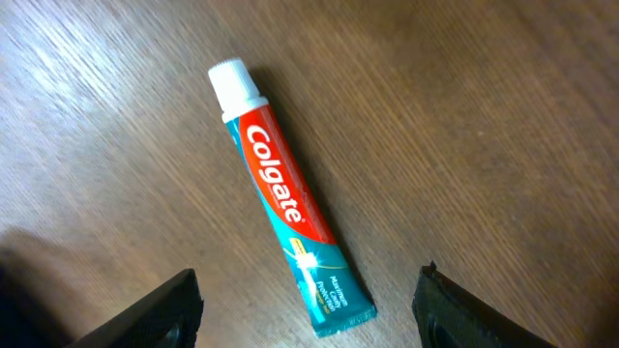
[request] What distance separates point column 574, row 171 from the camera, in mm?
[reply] 140 millimetres
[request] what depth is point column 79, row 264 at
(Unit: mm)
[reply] 188 millimetres
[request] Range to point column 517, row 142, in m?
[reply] 0.141 metres
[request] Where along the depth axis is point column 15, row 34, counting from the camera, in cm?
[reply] 16.3 centimetres
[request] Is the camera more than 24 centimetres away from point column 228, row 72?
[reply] No
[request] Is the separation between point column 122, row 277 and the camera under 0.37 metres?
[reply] Yes
